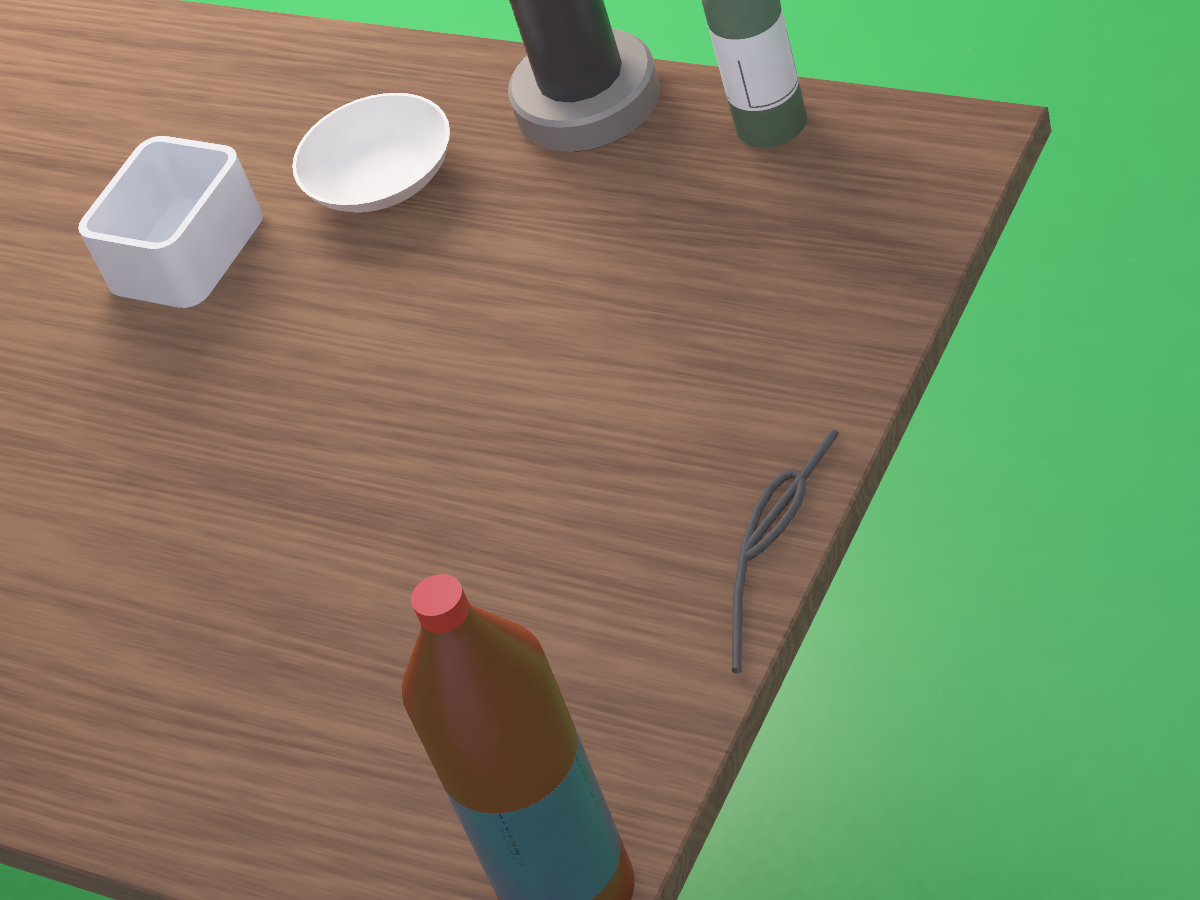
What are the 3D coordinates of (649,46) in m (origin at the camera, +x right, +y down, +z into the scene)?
(0.062, -0.505, 3.289)

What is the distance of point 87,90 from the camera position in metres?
2.422

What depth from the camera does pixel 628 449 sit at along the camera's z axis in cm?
196.0

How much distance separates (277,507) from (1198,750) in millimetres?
926

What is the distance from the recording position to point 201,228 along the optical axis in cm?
216.4

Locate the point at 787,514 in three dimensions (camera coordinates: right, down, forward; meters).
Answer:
(0.134, 0.046, 1.871)

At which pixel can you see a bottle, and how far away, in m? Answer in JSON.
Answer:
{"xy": [509, 753], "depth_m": 1.531}

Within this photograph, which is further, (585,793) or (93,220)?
(93,220)

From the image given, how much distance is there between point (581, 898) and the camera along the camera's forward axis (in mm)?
1648

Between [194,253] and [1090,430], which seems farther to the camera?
[1090,430]

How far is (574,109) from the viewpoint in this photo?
2183 millimetres

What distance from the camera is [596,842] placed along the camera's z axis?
5.353ft

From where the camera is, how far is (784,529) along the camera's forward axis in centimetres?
186.8

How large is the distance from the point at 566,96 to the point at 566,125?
0.090 ft

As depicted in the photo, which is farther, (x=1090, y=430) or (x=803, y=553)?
(x=1090, y=430)

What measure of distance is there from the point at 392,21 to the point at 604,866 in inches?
78.75

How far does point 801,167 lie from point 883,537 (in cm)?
64.8

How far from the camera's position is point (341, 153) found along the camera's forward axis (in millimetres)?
2258
